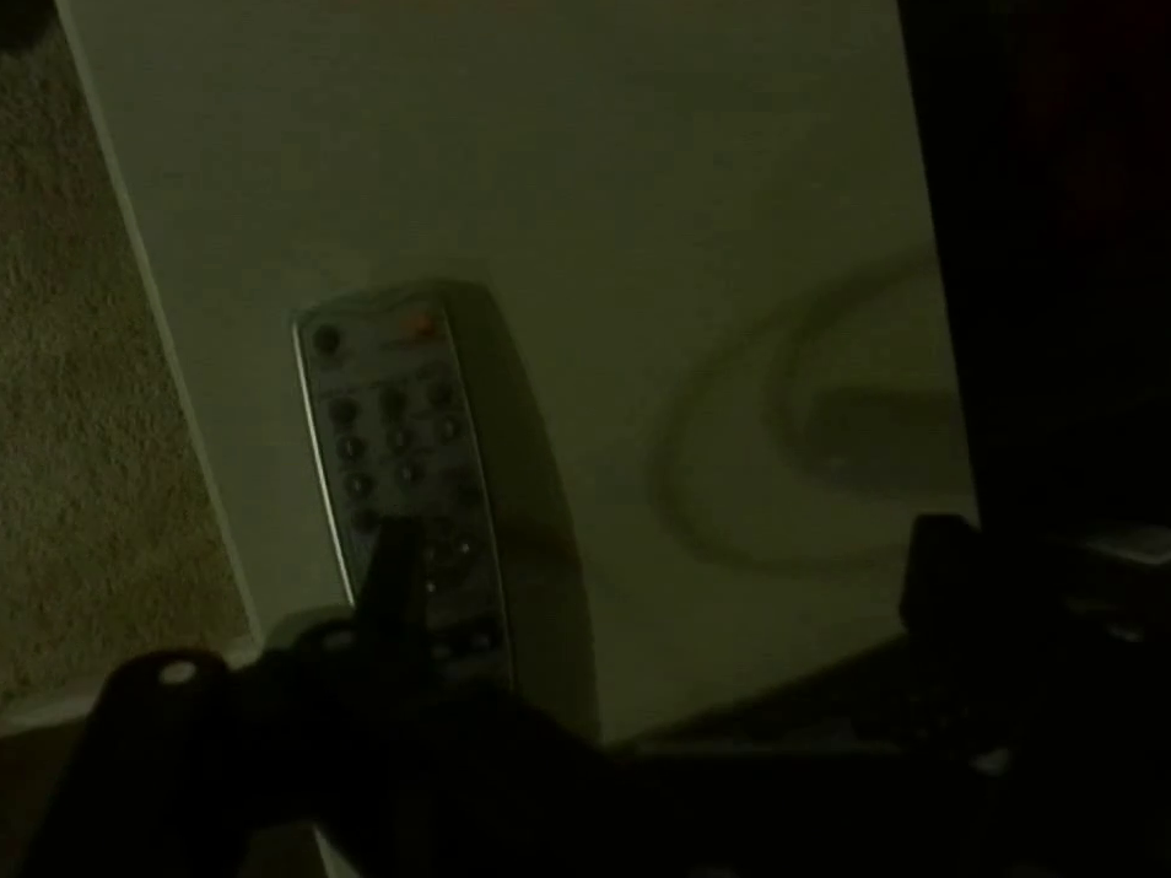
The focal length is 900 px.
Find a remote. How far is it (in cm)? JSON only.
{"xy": [390, 421], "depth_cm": 25.4}
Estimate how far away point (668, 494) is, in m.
0.297
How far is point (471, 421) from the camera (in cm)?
26.2
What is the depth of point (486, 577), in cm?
26.2
